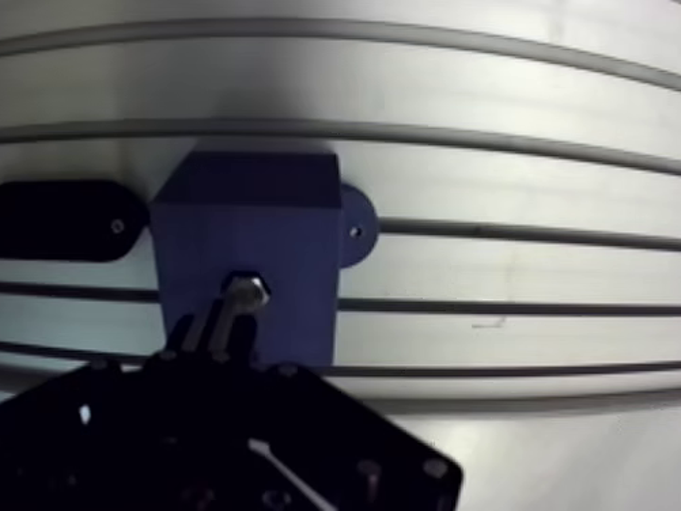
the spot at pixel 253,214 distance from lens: 19 centimeters
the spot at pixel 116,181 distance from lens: 26 centimeters
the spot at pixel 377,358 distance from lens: 32 centimeters
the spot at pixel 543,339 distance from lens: 31 centimeters
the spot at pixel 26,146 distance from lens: 24 centimeters
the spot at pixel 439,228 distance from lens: 28 centimeters
